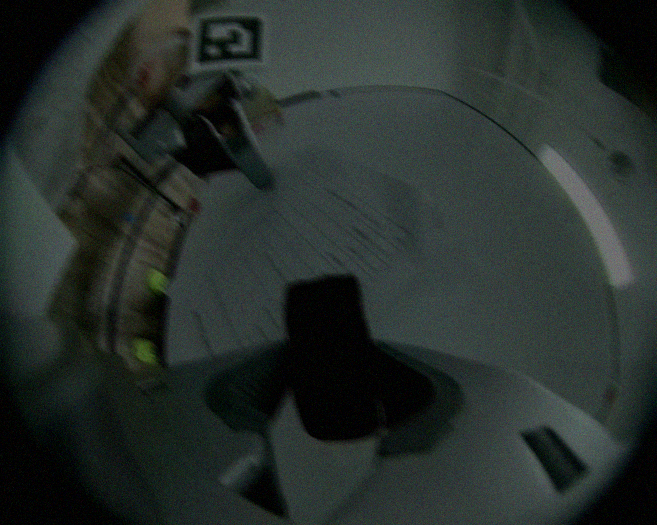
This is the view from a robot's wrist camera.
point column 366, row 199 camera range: 162 mm
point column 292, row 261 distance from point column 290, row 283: 21 mm
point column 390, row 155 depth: 194 mm
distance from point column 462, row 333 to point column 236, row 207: 306 mm
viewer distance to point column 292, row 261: 145 mm
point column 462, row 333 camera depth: 98 mm
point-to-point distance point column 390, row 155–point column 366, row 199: 106 mm
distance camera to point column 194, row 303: 155 mm
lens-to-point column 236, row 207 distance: 206 mm
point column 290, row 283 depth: 137 mm
